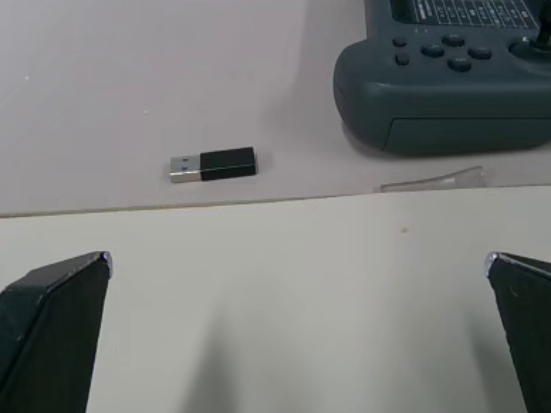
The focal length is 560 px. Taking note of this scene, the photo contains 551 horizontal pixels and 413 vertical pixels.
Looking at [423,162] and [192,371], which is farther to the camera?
[423,162]

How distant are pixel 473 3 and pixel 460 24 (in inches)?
1.07

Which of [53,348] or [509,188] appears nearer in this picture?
[53,348]

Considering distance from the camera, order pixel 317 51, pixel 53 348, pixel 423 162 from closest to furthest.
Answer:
pixel 53 348 < pixel 423 162 < pixel 317 51

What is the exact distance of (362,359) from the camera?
137mm

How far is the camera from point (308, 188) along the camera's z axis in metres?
0.197

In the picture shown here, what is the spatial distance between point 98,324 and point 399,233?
0.106 meters

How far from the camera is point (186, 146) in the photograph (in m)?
0.226

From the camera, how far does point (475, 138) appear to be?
0.203m

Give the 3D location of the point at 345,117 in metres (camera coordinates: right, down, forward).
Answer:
(0.026, -0.033, 0.215)

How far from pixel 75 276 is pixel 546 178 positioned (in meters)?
0.165

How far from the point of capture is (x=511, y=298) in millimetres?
97

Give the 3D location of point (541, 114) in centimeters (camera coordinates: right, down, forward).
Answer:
(9.1, -3.1, 19.7)

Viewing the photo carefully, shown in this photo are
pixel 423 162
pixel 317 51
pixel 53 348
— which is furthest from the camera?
pixel 317 51

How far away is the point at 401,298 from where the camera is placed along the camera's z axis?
15.1 centimetres

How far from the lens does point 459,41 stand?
207mm

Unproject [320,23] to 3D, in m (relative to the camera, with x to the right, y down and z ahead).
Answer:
(0.024, -0.100, 0.314)

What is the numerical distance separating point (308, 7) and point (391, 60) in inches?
5.69

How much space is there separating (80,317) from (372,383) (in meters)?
0.076

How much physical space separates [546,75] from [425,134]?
0.142 ft

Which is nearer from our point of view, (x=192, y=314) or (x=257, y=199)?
(x=192, y=314)

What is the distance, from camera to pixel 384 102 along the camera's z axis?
0.199 m

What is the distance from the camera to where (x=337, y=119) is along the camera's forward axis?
231 mm
